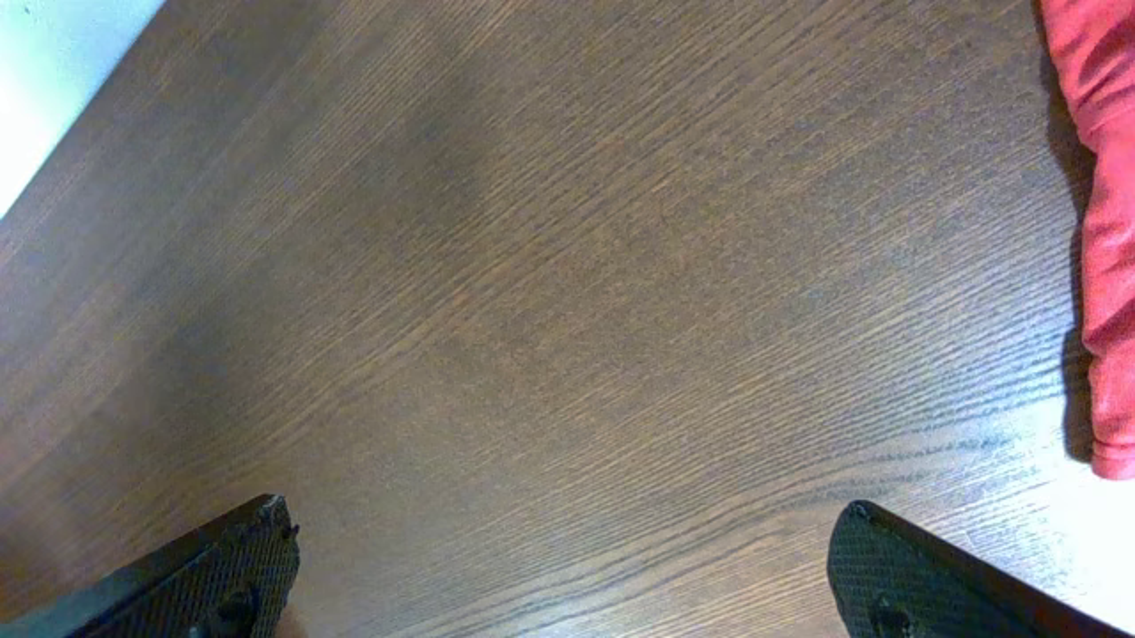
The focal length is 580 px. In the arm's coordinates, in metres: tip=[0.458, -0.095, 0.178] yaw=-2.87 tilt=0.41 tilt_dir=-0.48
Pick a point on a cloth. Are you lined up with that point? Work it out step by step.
Cloth: pixel (1089, 71)
Where the gripper would land: (684, 334)
Offset right in the image ≈ 0.137 m
Offset up in the image ≈ 0.104 m
Image right, in the arm's axes = (cos(yaw), sin(yaw)) = (cos(-2.87), sin(-2.87)) = (-0.963, -0.268)
Image up, in the arm's axes = (-sin(yaw), cos(yaw)) = (0.268, -0.963)
Move = offset right · image right + offset up · image up = 0.137 · (-0.963, -0.268) + 0.104 · (0.268, -0.963) = (-0.104, -0.137) m
New position = tip + move = (0.458, -0.095) + (-0.104, -0.137) = (0.354, -0.232) m
Length of the move = √((-0.104)² + (-0.137)²) = 0.172 m
Lined up (within 0.02 m)? 0.172 ≥ 0.02, so no
